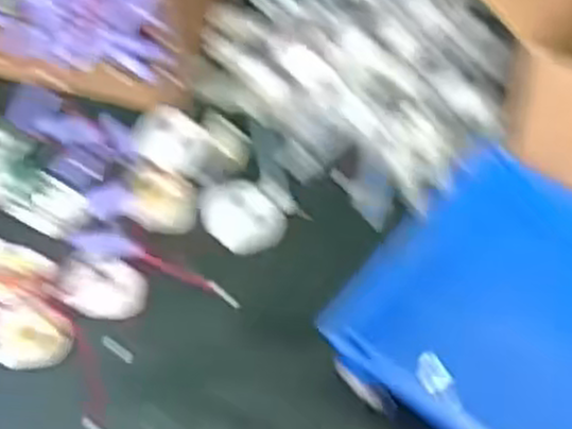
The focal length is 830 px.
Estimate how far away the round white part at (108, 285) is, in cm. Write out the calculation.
Endpoints: (57, 290), (148, 290)
Actual size ≈ 7.8 cm
Size in the image = 148 − 57 = 91 px
Depth = focal length × actual size ÷ size in the image = 830 × 7.8 ÷ 91 = 71.1 cm
